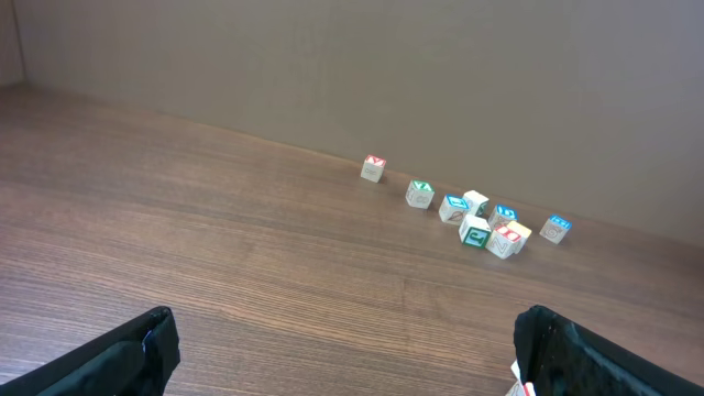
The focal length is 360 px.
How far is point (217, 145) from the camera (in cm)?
54.5
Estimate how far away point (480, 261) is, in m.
0.456
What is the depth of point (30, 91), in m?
0.546
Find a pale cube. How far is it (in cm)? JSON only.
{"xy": [453, 210], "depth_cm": 50.9}
